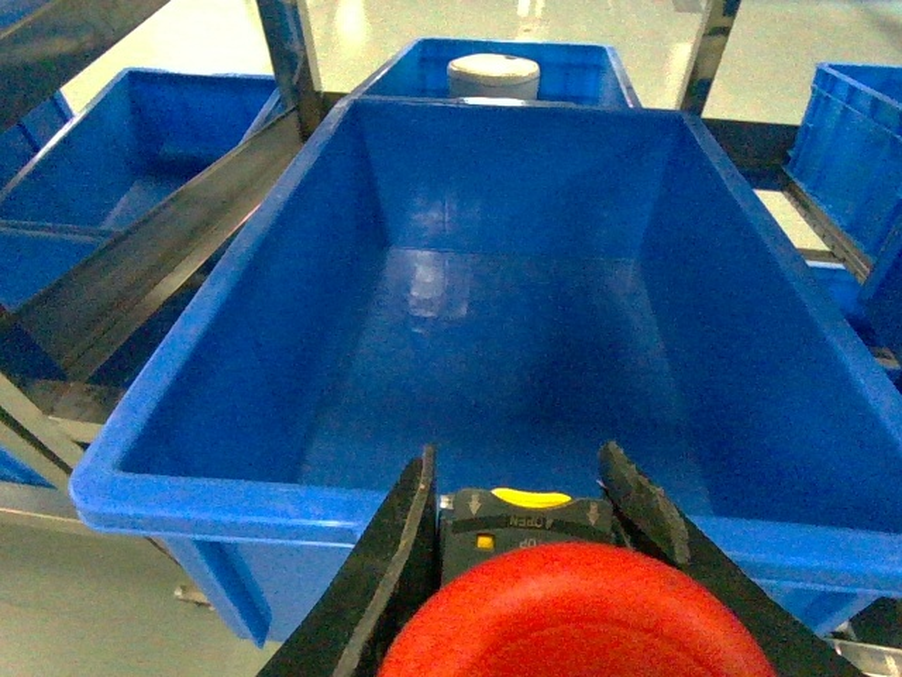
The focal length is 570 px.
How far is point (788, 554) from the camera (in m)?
0.199
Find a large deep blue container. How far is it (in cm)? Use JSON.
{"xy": [210, 495], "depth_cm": 20.8}
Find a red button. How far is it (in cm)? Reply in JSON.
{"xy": [579, 615], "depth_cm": 5.9}
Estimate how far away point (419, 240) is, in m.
0.668
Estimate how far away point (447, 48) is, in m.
0.934
